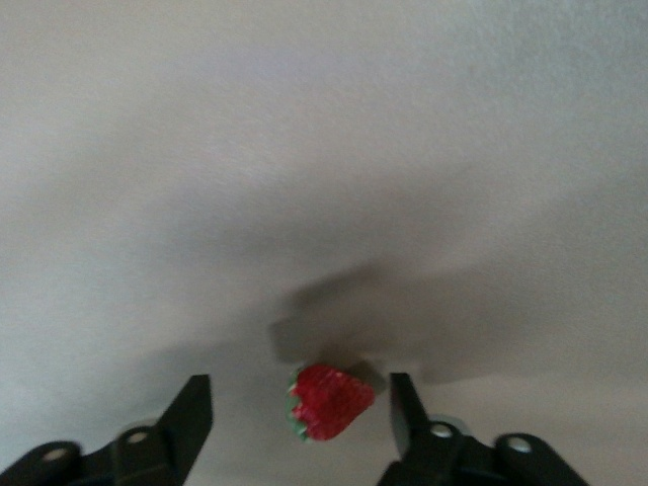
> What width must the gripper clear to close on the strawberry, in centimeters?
3.2 centimetres.
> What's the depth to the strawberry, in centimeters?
16.1 centimetres.
